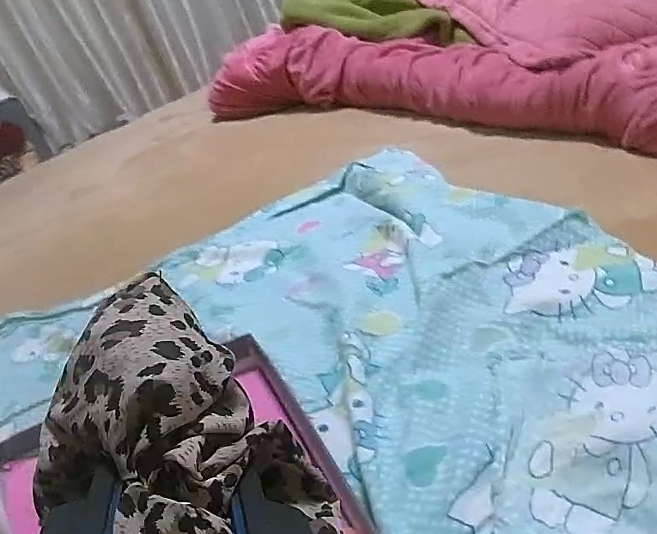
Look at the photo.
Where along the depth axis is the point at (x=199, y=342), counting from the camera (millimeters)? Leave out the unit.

116

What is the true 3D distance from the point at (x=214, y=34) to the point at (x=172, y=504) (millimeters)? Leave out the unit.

3034

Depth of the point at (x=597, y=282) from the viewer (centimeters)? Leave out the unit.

35

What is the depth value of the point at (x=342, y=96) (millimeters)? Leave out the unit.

936

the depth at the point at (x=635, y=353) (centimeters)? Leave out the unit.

29

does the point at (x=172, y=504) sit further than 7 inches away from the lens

no

